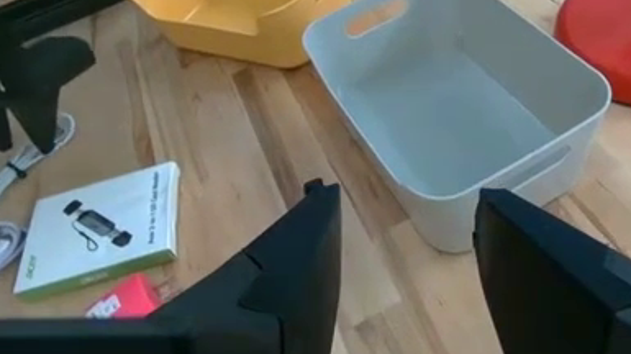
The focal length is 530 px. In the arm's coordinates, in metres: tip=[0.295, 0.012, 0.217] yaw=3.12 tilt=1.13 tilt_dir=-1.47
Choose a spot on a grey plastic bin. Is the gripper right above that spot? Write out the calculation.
Grey plastic bin: pixel (472, 102)
Spot straight below the gripper: below the picture
Offset right in the picture ~ 0.023 m
Offset up in the picture ~ 0.241 m
Picture right, in the arm's axes = (cos(yaw), sin(yaw)) = (cos(3.12), sin(3.12)) = (-1.000, 0.022)
Picture up, in the arm's axes = (-sin(yaw), cos(yaw)) = (-0.022, -1.000)
Move = offset right * picture right + offset up * picture up = 0.023 * (-1.000, 0.022) + 0.241 * (-0.022, -1.000) = (-0.028, -0.240) m
Target = tip + move = (0.295, 0.012) + (-0.028, -0.240) = (0.267, -0.228) m
Length of the move = sqrt((-0.028)**2 + (-0.240)**2) = 0.242 m
Lined up (within 0.02 m)? 0.242 >= 0.02, so no
